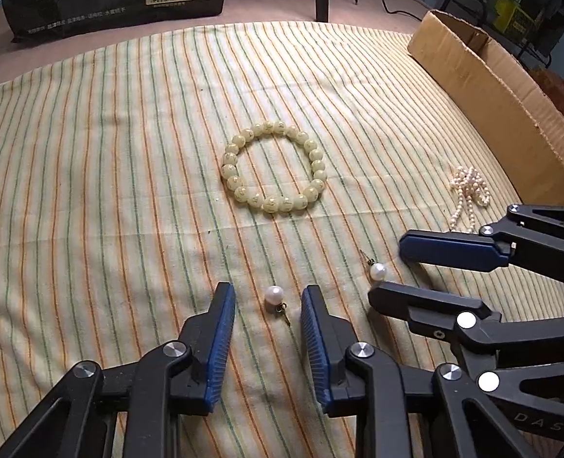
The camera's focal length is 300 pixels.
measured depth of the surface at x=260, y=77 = 7.8 inches
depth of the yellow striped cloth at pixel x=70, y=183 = 5.0 inches
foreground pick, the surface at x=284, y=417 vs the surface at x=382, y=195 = the surface at x=284, y=417
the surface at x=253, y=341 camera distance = 4.7 inches
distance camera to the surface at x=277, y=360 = 4.7 inches
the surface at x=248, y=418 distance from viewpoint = 4.1 inches
